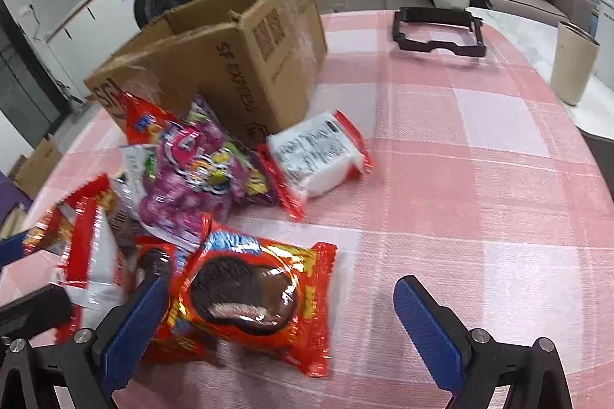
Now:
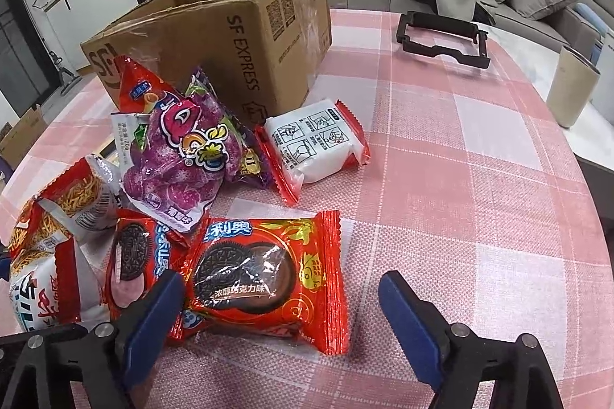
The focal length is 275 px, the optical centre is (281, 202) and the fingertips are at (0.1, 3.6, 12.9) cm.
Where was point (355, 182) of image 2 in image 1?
[360, 191]
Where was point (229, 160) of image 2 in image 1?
[235, 182]
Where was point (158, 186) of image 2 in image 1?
[171, 213]
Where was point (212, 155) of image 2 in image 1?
[218, 179]
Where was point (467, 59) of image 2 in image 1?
[464, 50]
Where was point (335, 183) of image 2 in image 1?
[340, 194]
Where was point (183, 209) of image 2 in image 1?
[196, 232]
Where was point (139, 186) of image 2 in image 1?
[153, 213]
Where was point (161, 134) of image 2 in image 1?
[168, 163]
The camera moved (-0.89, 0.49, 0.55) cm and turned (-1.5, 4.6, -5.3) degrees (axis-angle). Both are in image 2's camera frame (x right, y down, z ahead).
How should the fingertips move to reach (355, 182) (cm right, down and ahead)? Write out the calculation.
Match in image 1: (360, 191)
Lens distortion: small
With the camera's turn undone = (360, 191) rotated by (1.5, -4.6, 5.3) degrees = (338, 190)
Shift in x = 338 - 355 = -17 px
Pixels from centre = 338 - 281 = 57 px
Depth = (focal length * move right - pixels from centre * move ahead) / shift = (275 * (-0.89) - 57 * 0.55) / (-17) = (-244.75 - 31.35) / (-17) = -276.1 / (-17) = 16.2 cm
Right of the camera = (x - centre x) * depth / focal length = (355 - 281) * 16.2 / 275 = 4.4 cm
Down from the camera = (y - centre y) * depth / focal length = (182 - 202) * 16.2 / 275 = -1.2 cm
Offset = (right, down, depth) - fingertips = (4.4, -1.2, 16.2) - (0.1, 3.6, 12.9) = (4.3, -4.8, 3.3) cm
Between the fingers? no
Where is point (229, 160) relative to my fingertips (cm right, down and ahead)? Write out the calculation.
Match in image 1: (235, 182)
Lens distortion: small
With the camera's turn undone = (235, 182) rotated by (1.5, -4.6, 5.3) degrees = (214, 169)
Shift in x = 214 - 229 = -15 px
Pixels from centre = 214 - 281 = -67 px
Depth = (focal length * move right - pixels from centre * move ahead) / shift = (275 * (-0.89) - (-67) * 0.55) / (-15) = (-244.75 - (-36.85)) / (-15) = -207.9 / (-15) = 13.9 cm
Right of the camera = (x - centre x) * depth / focal length = (229 - 281) * 13.9 / 275 = -2.6 cm
Down from the camera = (y - centre y) * depth / focal length = (160 - 202) * 13.9 / 275 = -2.1 cm
Offset = (right, down, depth) - fingertips = (-2.6, -2.1, 13.9) - (0.1, 3.6, 12.9) = (-2.7, -5.7, 1.0) cm
Between the fingers? no
